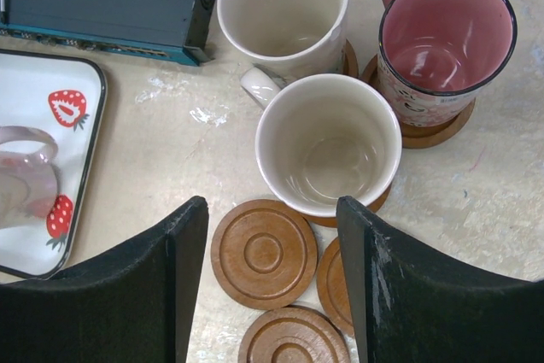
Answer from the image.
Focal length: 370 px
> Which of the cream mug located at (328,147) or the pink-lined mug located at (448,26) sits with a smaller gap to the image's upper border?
the pink-lined mug
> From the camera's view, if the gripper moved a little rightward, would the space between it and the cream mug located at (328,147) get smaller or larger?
smaller
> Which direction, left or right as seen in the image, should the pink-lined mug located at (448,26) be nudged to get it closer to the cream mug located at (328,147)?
left
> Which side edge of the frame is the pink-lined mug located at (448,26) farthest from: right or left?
left
